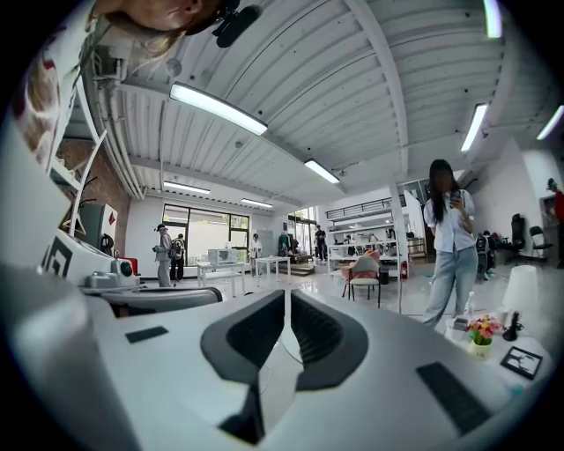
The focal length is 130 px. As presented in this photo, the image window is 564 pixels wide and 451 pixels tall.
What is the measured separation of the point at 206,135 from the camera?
185.4 centimetres

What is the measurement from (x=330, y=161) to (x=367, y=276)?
8.326 ft

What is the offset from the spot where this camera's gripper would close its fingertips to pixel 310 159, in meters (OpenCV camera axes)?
(0.443, -1.241, 2.153)

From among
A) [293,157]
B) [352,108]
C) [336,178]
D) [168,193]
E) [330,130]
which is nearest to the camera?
[352,108]

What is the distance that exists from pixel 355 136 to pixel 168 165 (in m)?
4.060

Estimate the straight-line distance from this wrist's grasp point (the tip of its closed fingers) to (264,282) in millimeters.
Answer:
4192

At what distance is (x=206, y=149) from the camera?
2.196 m

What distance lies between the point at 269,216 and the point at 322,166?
422.0 centimetres

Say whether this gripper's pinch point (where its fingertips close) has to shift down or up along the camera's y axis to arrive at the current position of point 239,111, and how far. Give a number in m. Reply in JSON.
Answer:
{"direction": "up", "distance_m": 1.349}

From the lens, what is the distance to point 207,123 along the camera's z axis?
1.622 m

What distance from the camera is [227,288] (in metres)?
3.140

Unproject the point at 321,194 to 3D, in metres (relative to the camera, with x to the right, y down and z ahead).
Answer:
(1.250, -1.116, 4.663)

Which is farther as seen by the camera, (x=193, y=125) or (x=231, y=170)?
(x=231, y=170)

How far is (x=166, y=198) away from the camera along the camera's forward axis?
384.9cm

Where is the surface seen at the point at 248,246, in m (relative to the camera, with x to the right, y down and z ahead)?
(-1.793, 0.987, 5.993)

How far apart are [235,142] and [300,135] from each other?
1177 millimetres

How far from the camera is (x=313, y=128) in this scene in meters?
1.907

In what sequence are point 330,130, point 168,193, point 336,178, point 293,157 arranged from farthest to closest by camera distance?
point 168,193, point 336,178, point 293,157, point 330,130

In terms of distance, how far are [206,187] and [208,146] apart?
1890 mm

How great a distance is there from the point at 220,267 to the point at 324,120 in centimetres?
290.1

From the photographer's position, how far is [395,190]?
10.277ft

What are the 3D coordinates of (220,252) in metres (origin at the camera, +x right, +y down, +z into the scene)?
(-1.169, 0.486, 2.192)

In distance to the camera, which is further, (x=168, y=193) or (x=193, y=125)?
(x=168, y=193)

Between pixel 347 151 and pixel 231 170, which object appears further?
pixel 231 170

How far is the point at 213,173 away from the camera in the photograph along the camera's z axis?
3.040 meters

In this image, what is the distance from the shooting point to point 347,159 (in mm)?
2717

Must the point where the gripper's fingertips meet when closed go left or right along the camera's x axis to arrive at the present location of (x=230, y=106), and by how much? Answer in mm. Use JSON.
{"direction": "left", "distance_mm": 617}
